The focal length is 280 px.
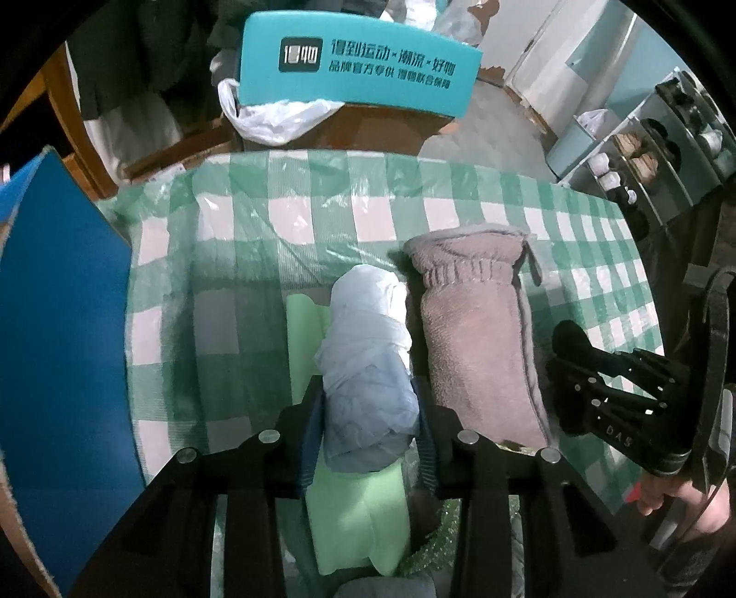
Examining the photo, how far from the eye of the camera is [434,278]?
0.159 meters

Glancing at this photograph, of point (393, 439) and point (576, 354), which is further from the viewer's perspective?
point (576, 354)

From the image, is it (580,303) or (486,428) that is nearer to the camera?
(486,428)

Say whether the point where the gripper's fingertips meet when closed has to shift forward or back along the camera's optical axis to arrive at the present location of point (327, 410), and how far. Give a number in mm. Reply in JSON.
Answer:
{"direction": "back", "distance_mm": 30}

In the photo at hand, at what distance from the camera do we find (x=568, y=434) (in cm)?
16.6

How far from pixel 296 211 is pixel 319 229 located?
2.1cm

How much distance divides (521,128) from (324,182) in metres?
1.432

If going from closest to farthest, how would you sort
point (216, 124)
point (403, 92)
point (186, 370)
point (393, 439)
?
point (393, 439)
point (186, 370)
point (403, 92)
point (216, 124)

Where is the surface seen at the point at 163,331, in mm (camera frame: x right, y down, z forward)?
(-120, 12, 135)

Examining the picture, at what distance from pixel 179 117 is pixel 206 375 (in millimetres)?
684

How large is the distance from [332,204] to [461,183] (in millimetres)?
118

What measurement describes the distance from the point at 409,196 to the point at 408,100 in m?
0.251

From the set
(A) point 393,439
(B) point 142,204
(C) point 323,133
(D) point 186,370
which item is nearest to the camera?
(A) point 393,439

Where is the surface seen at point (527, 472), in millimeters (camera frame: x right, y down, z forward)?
(46, 46, 61)

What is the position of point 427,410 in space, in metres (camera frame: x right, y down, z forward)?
(0.021, 0.035, 0.093)

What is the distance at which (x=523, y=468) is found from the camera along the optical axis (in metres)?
0.063

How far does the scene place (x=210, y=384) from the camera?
0.423ft

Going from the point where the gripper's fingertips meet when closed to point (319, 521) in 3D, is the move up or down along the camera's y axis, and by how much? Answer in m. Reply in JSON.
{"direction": "down", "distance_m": 0.083}

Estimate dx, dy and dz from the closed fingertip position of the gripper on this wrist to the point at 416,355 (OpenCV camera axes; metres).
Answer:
(0.032, -0.006, 0.047)

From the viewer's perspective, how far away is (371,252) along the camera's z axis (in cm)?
19.1

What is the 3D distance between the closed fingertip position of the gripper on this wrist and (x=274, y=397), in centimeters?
5.3

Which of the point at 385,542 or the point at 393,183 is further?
the point at 393,183

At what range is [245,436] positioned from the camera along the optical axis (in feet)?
0.423

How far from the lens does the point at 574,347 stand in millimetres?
183

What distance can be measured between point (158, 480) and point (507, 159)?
1.214 meters

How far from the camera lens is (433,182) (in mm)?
212

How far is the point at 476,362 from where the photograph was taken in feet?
0.462
